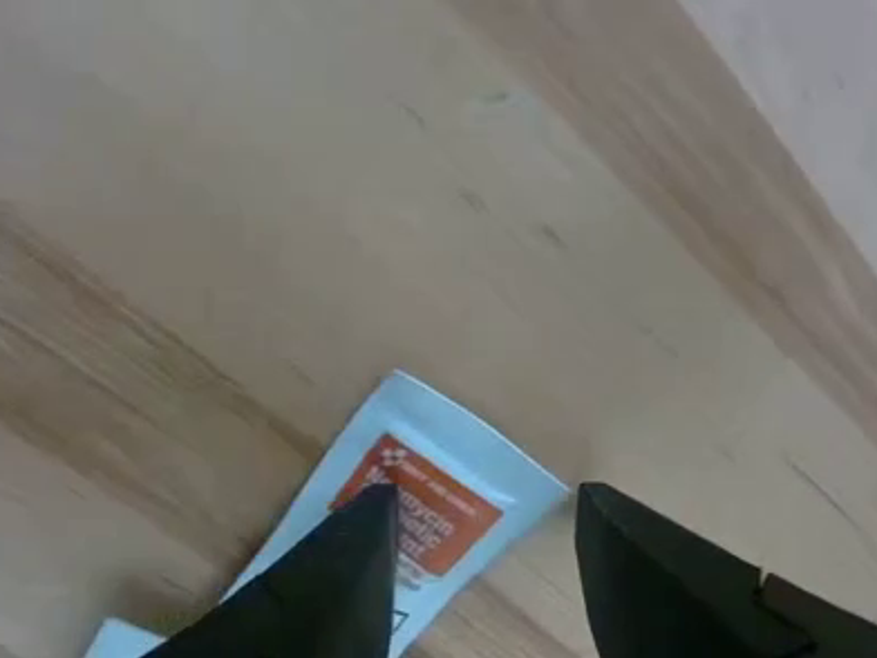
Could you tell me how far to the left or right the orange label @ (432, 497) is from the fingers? left by 1.0 centimeters
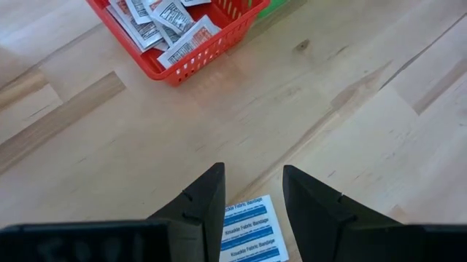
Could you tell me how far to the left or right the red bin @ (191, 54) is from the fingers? left by 4.3 centimeters
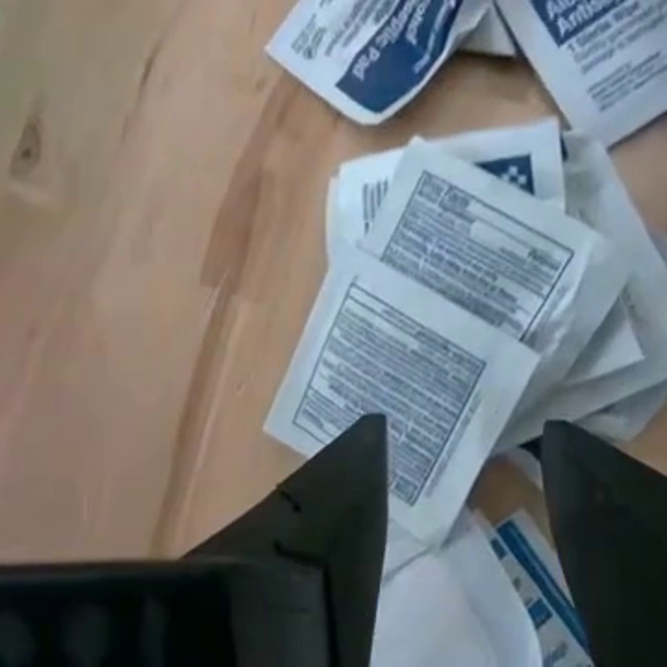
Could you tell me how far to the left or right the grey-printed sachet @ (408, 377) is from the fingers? left by 1.1 centimeters
